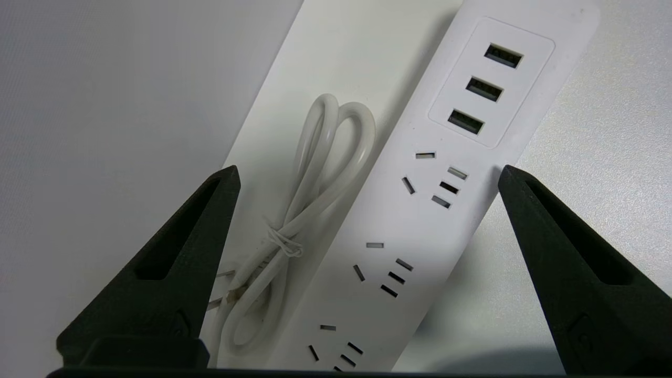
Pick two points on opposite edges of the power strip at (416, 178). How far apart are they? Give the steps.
True size ≈ 4.7 cm
Endpoints: (379, 156), (482, 217)
Size in pixels = √((482 − 379)² + (217 − 156)²) = 120 px
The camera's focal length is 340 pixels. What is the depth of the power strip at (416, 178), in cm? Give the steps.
Distance = focal length × true size ÷ size in pixels = 340 × 4.7 ÷ 120 = 13.3 cm
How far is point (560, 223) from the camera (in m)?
0.090
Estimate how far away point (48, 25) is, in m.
0.110
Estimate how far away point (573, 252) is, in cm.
7.8
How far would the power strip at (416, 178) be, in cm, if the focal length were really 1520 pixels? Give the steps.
Distance = focal length × true size ÷ size in pixels = 1520 × 4.7 ÷ 120 = 59.5 cm
